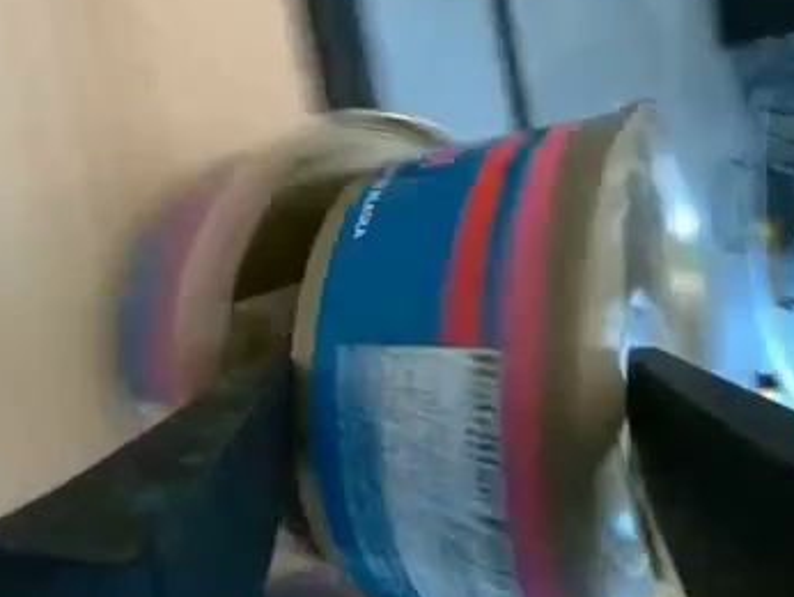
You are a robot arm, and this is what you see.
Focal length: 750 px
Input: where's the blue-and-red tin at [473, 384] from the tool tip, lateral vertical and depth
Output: right by 0.001 m, up by 0.012 m, back by 0.018 m
